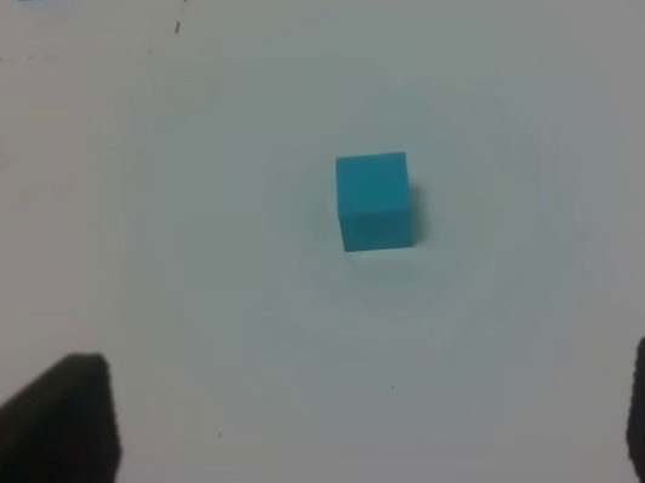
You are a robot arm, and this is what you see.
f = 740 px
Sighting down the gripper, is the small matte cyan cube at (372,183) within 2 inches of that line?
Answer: No.
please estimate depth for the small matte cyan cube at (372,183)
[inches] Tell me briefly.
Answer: Its depth is about 16.4 inches.
